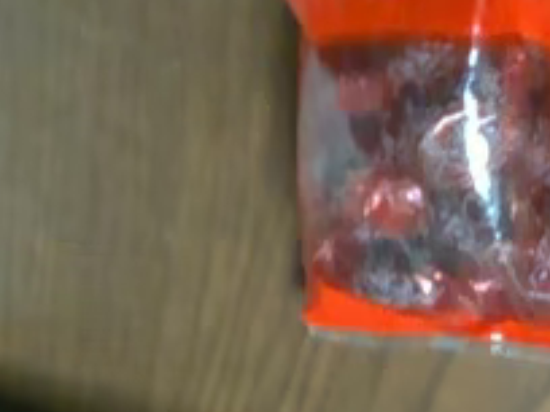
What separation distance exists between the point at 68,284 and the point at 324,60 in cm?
14.3

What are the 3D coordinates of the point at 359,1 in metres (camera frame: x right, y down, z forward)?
(0.015, -0.036, 0.152)

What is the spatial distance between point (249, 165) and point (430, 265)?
2.51 inches

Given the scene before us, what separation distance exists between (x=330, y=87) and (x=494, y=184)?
0.037 m

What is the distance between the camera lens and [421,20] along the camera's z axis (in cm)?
14.8

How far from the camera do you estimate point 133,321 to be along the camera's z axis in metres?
0.275

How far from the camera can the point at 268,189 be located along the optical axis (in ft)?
0.768

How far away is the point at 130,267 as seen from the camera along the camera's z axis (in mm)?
265

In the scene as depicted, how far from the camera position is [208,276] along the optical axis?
0.840 ft

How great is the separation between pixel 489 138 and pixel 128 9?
0.103 m

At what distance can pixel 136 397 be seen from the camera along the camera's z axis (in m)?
0.292

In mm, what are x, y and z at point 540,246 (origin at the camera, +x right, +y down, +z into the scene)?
(55, 8, 174)

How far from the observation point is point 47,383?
303 mm

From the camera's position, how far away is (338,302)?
0.714 ft

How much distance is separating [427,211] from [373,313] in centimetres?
4.5

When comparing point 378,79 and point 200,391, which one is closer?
point 378,79

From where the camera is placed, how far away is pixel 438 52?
15.1cm

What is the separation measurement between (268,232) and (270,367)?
47 mm

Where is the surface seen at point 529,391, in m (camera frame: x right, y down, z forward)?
(0.071, 0.052, 0.236)
